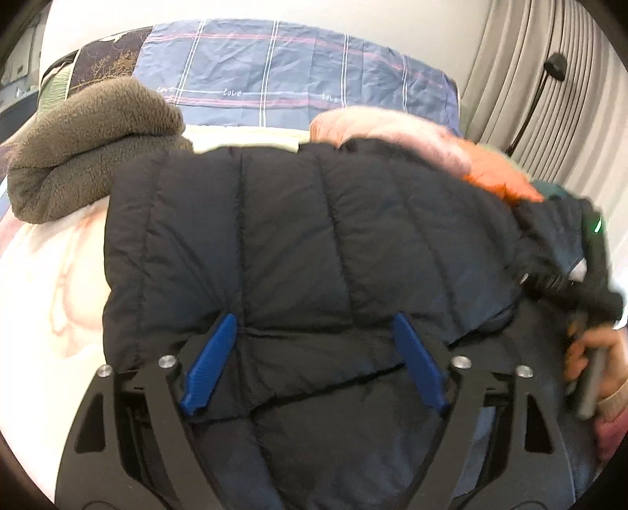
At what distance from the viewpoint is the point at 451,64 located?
1.010 m

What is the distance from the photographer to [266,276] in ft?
0.402

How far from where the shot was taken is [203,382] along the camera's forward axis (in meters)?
0.067

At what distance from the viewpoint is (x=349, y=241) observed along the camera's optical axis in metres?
0.137

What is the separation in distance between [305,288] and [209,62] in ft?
3.186

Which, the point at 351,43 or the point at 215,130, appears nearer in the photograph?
the point at 215,130

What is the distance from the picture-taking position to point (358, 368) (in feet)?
0.340

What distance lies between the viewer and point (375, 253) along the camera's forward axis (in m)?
0.133

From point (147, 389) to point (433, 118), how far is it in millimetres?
1301

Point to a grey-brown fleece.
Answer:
(90, 145)

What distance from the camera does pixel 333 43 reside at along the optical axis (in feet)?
2.485

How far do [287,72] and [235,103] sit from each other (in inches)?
9.68

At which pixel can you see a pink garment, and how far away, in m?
(393, 130), 0.296 m

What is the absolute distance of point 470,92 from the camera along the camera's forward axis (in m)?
1.129

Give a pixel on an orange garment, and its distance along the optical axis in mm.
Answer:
(506,184), 324 mm

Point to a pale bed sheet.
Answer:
(51,283)

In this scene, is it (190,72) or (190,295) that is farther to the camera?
(190,72)

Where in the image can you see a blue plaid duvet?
(283, 67)

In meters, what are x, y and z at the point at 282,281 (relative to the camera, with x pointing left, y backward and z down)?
(0.016, -0.121, 0.016)

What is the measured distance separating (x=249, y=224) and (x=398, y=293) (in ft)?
0.302

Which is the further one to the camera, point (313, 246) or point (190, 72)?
point (190, 72)

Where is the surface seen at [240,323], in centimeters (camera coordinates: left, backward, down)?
(3.7, -11.3, 3.7)
